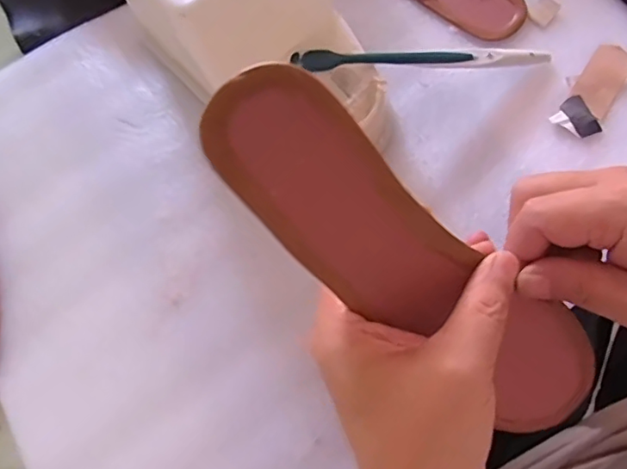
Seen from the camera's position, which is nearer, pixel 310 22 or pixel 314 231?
pixel 314 231

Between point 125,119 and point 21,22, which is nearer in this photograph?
point 125,119

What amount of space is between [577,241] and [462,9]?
0.233 m

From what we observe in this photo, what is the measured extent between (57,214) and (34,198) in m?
0.021

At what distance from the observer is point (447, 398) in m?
0.226

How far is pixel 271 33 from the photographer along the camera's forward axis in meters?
0.339

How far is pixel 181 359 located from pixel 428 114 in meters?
0.218

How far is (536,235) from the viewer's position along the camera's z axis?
257 mm

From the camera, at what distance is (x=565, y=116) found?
1.189ft

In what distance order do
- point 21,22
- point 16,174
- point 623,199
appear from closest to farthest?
point 623,199, point 16,174, point 21,22

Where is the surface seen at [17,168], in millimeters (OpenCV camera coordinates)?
(-192, -47, 419)

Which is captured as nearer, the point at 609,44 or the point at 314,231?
the point at 314,231

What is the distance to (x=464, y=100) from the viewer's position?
0.378 metres

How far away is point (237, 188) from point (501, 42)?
0.855ft

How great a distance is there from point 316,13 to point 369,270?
0.188m

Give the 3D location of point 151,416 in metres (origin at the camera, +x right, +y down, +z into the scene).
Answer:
(-0.086, 0.099, 0.350)

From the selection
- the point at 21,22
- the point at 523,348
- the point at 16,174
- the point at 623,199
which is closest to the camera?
the point at 623,199

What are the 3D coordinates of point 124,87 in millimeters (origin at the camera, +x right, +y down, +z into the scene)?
(-130, -107, 425)

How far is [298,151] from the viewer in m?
0.226

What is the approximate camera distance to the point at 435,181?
0.365 m

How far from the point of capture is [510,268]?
0.834ft

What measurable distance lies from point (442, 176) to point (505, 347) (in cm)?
11.8

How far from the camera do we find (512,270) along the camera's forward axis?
10.00 inches
